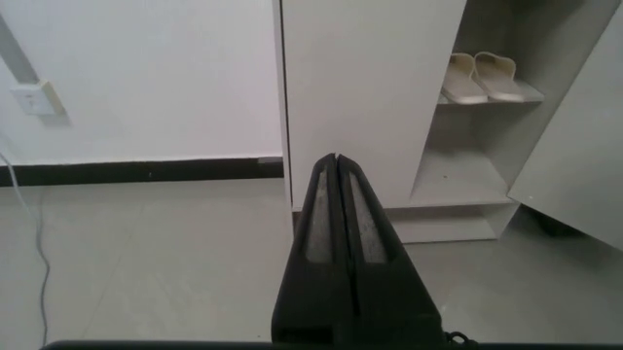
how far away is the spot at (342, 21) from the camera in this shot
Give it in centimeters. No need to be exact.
around 41 cm

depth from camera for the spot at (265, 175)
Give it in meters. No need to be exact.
around 0.90 m

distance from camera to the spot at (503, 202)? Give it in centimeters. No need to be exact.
around 67 cm

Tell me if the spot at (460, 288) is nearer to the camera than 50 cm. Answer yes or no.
no

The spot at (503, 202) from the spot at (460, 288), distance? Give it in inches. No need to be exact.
around 8 in

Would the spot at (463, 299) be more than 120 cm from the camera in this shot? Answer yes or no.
no

